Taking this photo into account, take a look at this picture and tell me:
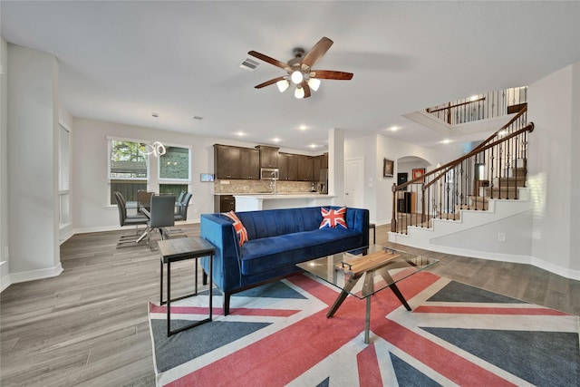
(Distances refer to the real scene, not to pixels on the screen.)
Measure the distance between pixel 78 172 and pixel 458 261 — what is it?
8.02 metres

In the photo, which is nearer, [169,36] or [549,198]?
[169,36]

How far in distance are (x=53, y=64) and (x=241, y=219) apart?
304 cm

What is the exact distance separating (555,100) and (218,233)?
4.82 metres

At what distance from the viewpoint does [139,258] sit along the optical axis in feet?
11.2

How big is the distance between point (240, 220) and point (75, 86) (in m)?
3.61

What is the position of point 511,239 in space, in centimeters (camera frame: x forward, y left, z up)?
(341, -347, -72)

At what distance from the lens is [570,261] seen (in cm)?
283

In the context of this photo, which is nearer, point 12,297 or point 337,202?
point 12,297

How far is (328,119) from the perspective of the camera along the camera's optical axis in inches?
198

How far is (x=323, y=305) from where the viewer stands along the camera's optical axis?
6.88 feet

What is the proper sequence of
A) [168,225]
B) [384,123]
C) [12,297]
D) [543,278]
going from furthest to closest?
1. [384,123]
2. [168,225]
3. [543,278]
4. [12,297]

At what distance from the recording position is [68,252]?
3.67 meters

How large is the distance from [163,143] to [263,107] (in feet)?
11.7

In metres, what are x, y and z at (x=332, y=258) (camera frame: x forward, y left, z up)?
(2.18, -0.42, -0.65)

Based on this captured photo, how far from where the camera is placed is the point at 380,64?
9.23 ft

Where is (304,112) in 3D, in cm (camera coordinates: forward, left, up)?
(462, -32, 171)

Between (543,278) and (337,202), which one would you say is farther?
(337,202)

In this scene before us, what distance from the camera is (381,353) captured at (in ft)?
4.95

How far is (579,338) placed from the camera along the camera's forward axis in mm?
1670

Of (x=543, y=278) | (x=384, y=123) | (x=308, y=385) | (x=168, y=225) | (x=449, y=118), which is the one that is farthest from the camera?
(x=449, y=118)

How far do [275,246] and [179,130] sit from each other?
5.35 metres

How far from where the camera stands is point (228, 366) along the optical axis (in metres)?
1.40
